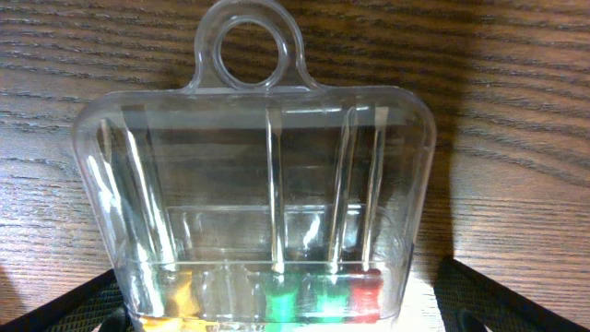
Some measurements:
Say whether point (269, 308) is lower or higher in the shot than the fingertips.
lower
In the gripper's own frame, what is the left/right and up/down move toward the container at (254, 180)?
9 mm left / 35 mm up
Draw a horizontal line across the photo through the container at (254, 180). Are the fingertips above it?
no
